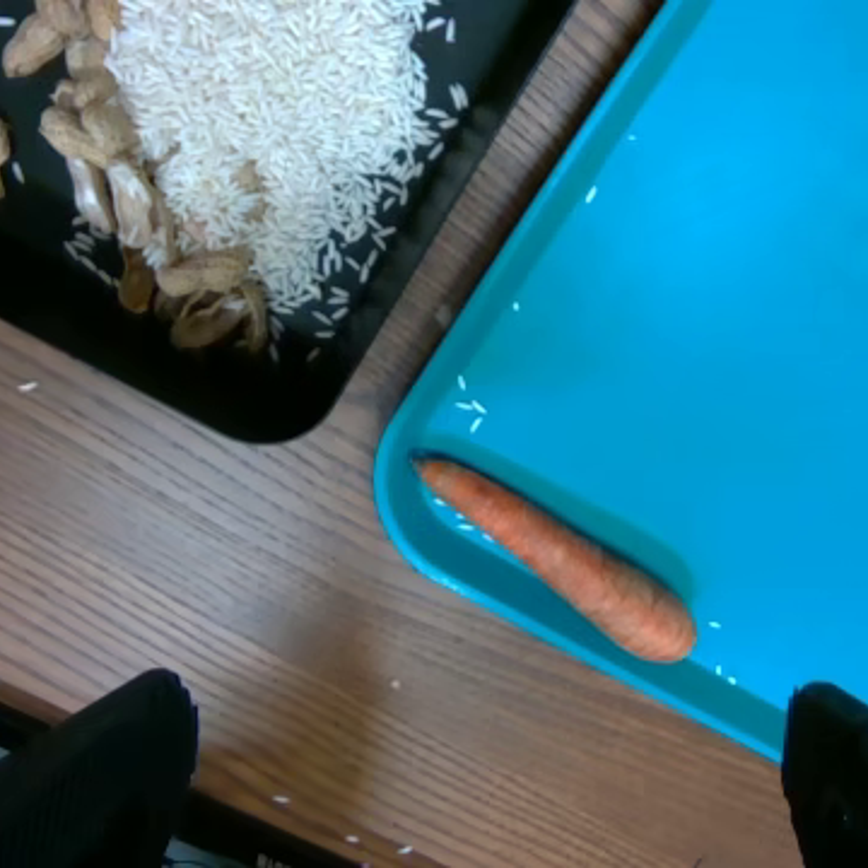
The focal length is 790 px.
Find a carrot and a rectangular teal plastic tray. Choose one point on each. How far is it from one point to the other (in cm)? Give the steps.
Carrot: pixel (616, 594), depth ≈ 28.7 cm
Rectangular teal plastic tray: pixel (852, 350), depth ≈ 28.0 cm
Gap across the image ≈ 12.2 cm
Depth gap = 28.7 - 28.0 = 0.7 cm
Total distance = √(gap across the image² + depth gap²) = √(12.2² + 0.7²) = 12.2 cm
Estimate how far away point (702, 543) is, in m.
0.31
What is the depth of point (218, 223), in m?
0.25
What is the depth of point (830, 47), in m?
0.24
